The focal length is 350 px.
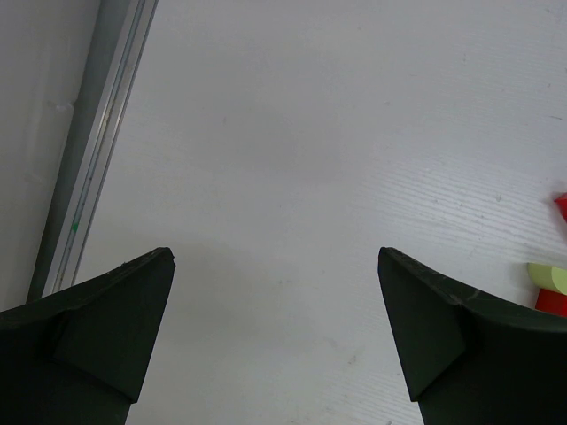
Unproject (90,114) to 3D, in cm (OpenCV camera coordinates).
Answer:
(-23.5, -12.4, 41.3)

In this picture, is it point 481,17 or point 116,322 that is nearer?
point 116,322

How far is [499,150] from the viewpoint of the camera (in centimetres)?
31.2

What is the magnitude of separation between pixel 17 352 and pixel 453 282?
0.348ft

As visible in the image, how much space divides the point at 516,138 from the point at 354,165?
14.7 cm

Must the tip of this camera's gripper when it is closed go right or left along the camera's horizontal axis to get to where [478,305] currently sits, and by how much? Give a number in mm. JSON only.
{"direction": "right", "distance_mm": 52}

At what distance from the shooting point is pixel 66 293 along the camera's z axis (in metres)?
0.095

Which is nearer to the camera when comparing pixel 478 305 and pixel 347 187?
pixel 478 305

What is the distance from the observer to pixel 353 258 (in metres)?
0.319

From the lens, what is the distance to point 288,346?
322 mm

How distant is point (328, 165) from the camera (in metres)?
0.325

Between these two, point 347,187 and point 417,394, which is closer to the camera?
point 417,394

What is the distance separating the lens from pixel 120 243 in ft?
1.119

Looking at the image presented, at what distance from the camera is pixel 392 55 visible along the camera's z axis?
0.324 m

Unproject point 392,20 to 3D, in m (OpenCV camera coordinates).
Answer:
(0.100, -0.186, 0.325)

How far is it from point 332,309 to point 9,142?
35.3 centimetres

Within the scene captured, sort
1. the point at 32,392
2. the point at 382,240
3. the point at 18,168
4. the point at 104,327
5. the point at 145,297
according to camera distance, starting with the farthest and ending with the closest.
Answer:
the point at 18,168 > the point at 382,240 > the point at 145,297 > the point at 104,327 > the point at 32,392

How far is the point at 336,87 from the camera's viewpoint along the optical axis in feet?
1.074

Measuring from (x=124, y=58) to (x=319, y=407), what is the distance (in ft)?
1.356

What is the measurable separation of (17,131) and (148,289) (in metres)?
0.327

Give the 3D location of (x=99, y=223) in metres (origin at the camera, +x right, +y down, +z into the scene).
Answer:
(-0.186, 0.006, 0.344)

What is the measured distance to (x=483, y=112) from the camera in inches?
12.37

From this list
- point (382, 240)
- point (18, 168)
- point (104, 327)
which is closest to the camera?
point (104, 327)

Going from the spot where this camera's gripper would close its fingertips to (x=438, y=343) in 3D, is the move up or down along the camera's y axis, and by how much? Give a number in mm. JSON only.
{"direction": "down", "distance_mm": 17}

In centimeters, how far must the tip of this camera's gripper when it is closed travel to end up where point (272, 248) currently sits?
17.8

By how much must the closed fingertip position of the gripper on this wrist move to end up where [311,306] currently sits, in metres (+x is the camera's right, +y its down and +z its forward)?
(0.029, 0.066, 0.172)

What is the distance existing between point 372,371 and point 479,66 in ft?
0.973
